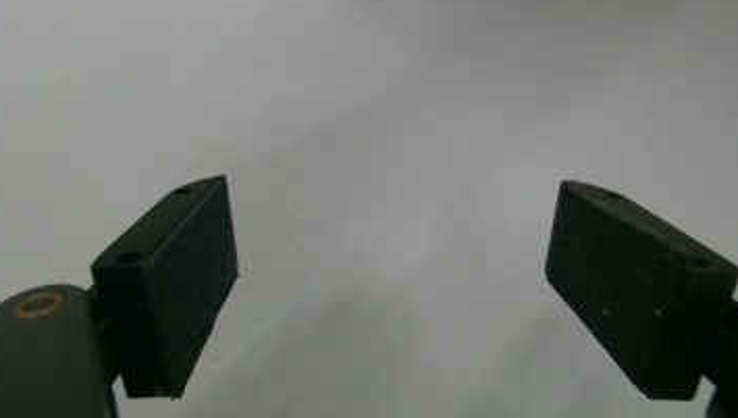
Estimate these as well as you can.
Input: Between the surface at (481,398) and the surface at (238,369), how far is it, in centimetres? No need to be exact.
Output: Looks like 7 cm.
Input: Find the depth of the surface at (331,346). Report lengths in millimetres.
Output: 132 mm, roughly.
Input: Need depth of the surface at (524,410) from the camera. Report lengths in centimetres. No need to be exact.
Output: It's 12 cm away.
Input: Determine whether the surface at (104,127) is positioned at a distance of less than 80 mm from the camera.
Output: No.
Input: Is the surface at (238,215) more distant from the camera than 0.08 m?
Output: Yes.
